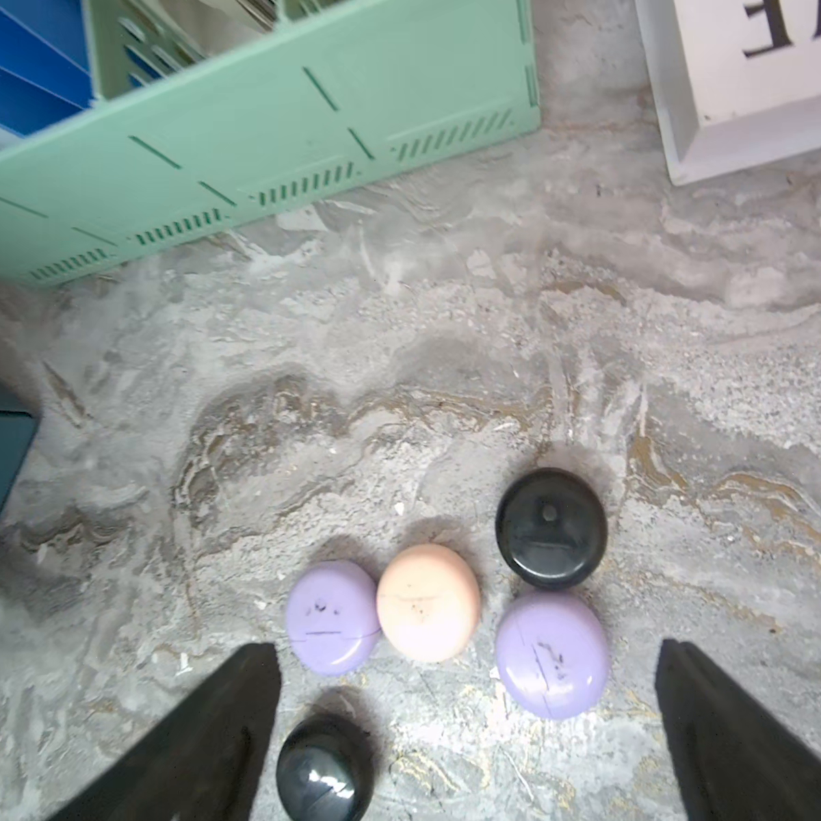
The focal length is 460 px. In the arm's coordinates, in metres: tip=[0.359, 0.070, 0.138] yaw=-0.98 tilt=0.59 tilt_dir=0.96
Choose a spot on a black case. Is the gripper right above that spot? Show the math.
Black case: pixel (550, 528)
Spot straight below the gripper: (532, 551)
Gap right in the image ≈ 0.008 m
Gap up in the image ≈ 0.009 m
Image right, in the arm's axes = (cos(yaw), sin(yaw)) = (cos(-0.98), sin(-0.98)) = (0.557, -0.830)
Image up, in the arm's axes = (-sin(yaw), cos(yaw)) = (0.830, 0.557)
Move = gap right * image right + gap up * image up = 0.008 * (0.557, -0.830) + 0.009 * (0.830, 0.557) = (0.012, -0.002) m
New position = tip + move = (0.359, 0.070) + (0.012, -0.002) = (0.371, 0.068) m
Length of the move = sqrt(0.012^2 + (-0.002)^2) = 0.012 m
Lined up (within 0.02 m)? 0.012 < 0.02, so yes
